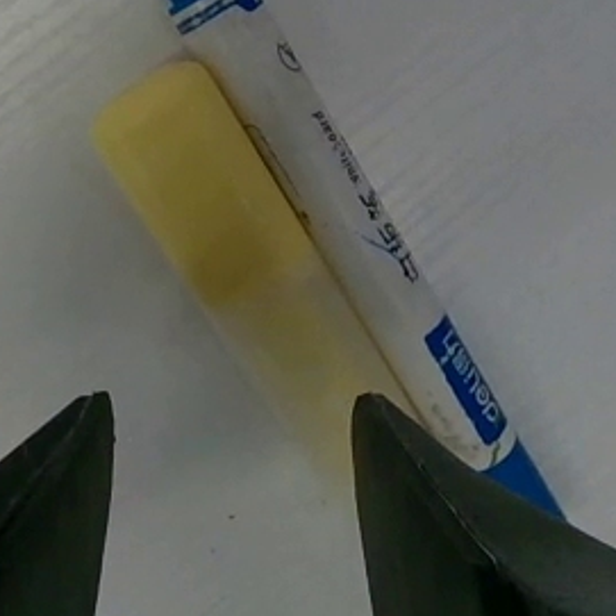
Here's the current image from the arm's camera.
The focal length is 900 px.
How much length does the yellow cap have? 0.042 metres
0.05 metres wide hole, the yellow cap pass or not Yep
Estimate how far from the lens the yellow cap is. 0.155 metres
